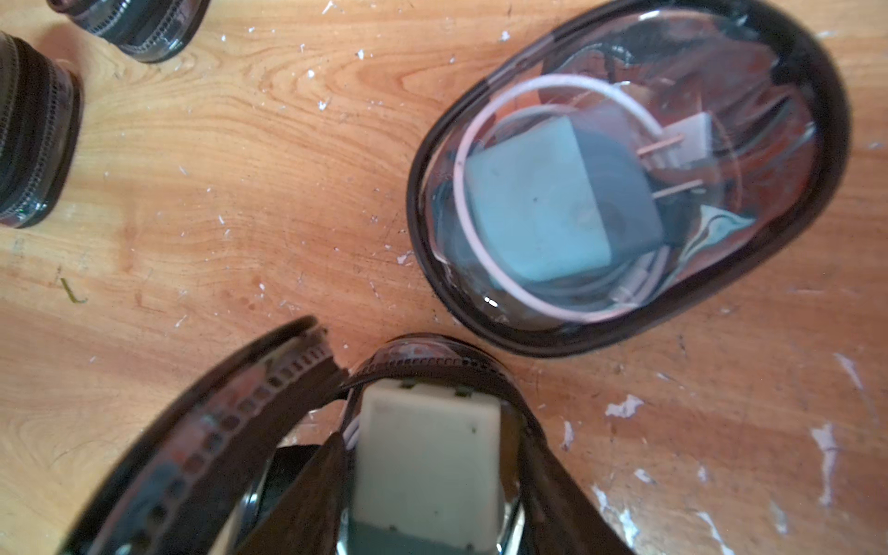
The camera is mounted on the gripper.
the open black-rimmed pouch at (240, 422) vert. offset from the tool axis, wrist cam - up 3.5 centimetres
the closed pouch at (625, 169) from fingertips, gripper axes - right 4.8 centimetres, up 7.4 centimetres, forward 2.0 centimetres
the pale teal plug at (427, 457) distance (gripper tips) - 1.6 centimetres
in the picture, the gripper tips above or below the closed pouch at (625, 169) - below
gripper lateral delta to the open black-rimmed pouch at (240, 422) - left 3.9 centimetres
